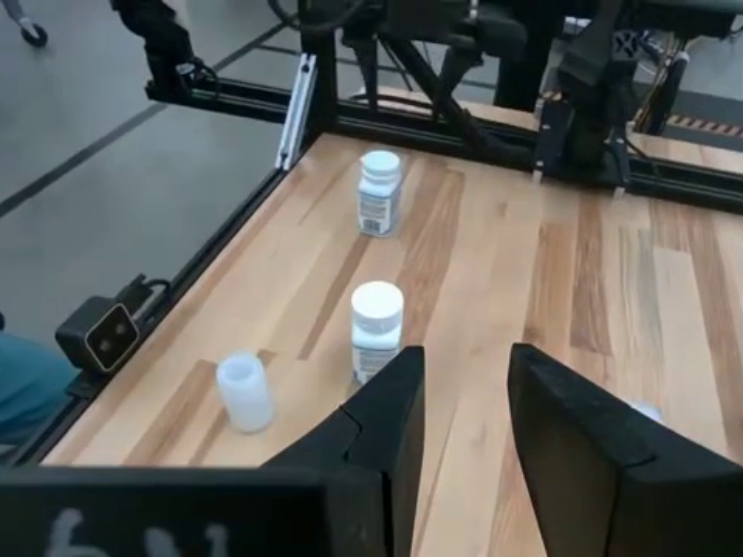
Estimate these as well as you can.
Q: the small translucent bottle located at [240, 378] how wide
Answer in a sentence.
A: I'd say 3.0 cm.
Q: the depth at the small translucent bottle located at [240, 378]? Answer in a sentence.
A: Its depth is about 34.9 cm.
